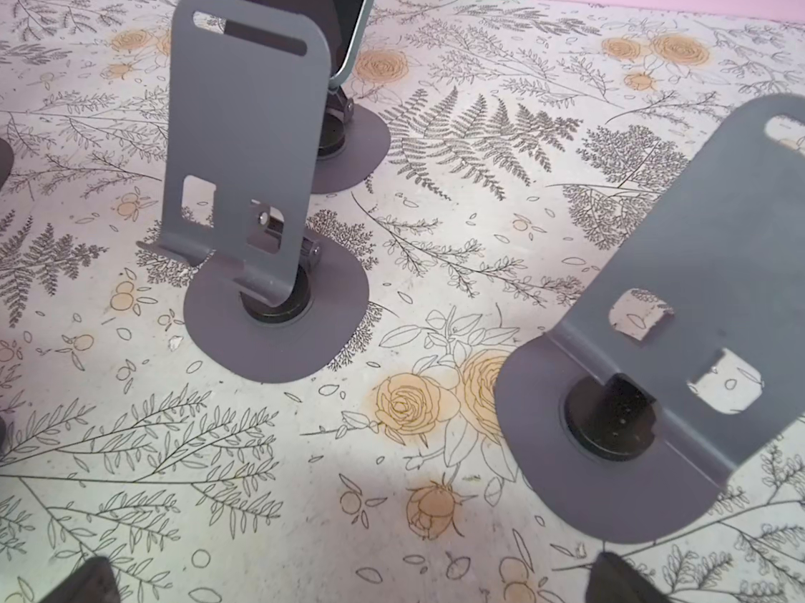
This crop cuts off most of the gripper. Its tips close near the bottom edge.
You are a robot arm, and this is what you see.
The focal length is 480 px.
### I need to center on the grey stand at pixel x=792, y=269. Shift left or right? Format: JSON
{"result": "right"}

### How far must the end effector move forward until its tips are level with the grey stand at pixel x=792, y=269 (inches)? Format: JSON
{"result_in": 2.0}

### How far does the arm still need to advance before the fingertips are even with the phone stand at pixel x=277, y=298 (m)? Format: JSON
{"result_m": 0.091}

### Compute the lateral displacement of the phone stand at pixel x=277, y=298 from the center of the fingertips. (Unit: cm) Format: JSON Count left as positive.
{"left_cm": 2.4}

